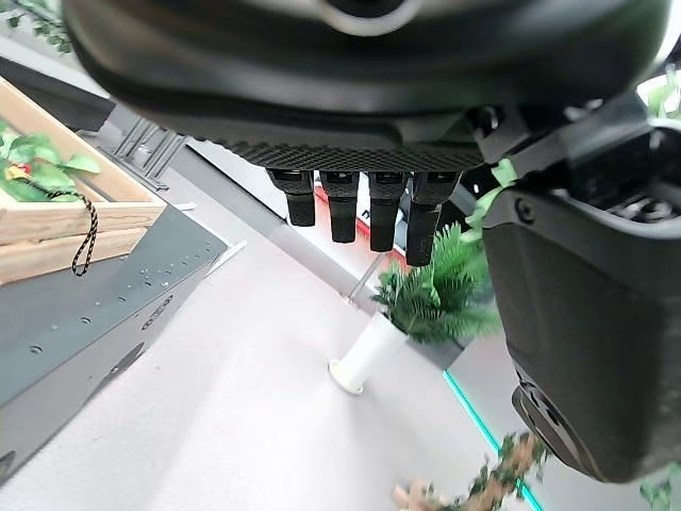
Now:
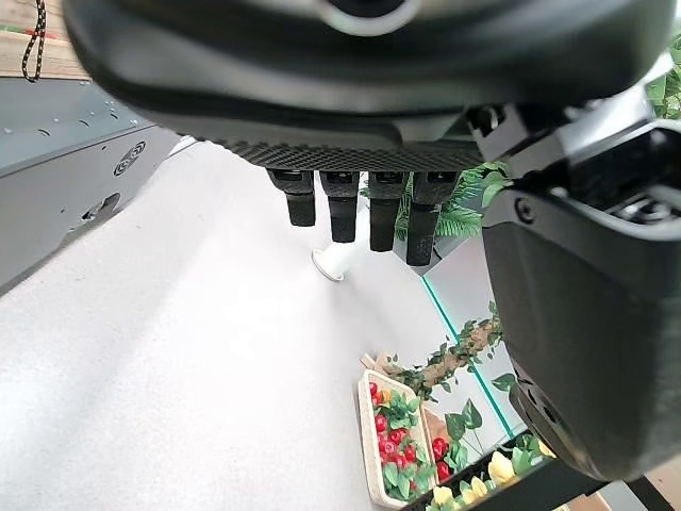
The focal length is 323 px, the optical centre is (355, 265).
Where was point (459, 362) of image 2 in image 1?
[505, 489]
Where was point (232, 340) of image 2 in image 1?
[250, 488]
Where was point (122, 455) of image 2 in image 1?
out of view
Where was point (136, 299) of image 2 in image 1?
[151, 453]
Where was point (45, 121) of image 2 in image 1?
[87, 308]
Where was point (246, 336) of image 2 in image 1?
[265, 482]
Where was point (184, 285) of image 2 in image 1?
[200, 427]
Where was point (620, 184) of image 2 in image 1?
on the gripper
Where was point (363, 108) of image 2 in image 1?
on the gripper
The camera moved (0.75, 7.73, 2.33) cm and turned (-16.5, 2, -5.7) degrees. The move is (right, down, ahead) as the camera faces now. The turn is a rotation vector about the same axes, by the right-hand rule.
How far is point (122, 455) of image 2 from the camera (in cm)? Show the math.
Match in image 1: out of view, so can't triangulate
Estimated depth ≈ 60.5 cm
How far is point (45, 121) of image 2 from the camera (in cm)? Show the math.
Match in image 1: (87, 308)
Lens distortion: small
Corrected for the turn = (87, 308) rotated by (16.5, -2, 5.7) degrees = (65, 185)
Parallax in y = 185 - 121 = 64 px
Pixels from centre = 185 - 265 = -80 px
Depth = (focal length · move down - pixels from centre · move ahead) / parallax = (323 · 7.73 - (-80) · 2.33) / 64 = (2496.79 - (-186.4)) / 64 = 2683.19 / 64 = 41.9 cm
